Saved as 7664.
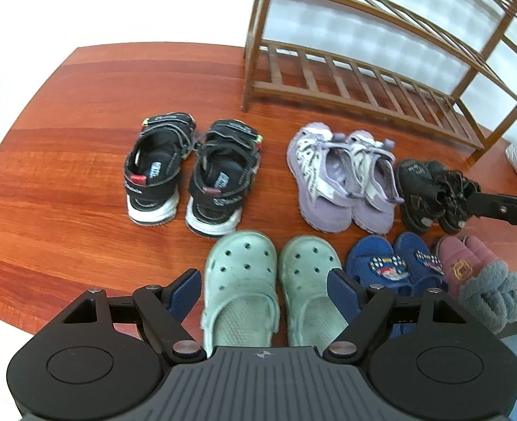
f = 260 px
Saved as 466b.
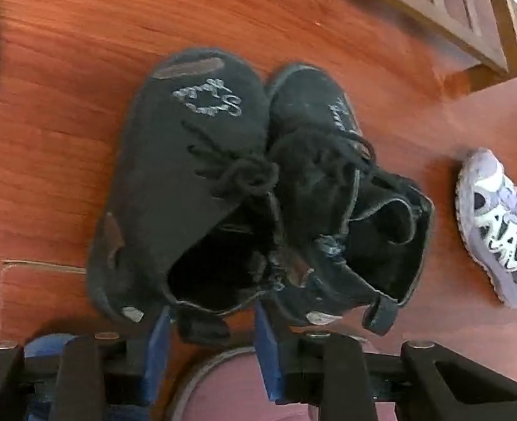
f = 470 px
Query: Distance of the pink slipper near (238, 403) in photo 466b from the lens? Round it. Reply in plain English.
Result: The camera is 0.23 meters from the pink slipper near (238, 403) in photo 466b.
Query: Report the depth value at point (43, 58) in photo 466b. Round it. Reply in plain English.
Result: The depth is 0.24 meters.
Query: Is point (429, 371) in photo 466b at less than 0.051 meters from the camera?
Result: no
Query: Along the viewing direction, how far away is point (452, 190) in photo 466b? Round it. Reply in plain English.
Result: Its depth is about 0.44 meters.
